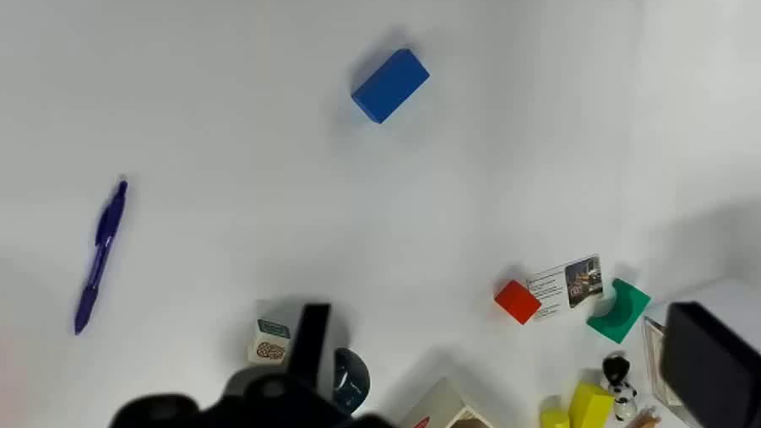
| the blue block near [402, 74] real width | 3.4 cm |
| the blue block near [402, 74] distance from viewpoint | 52.9 cm |
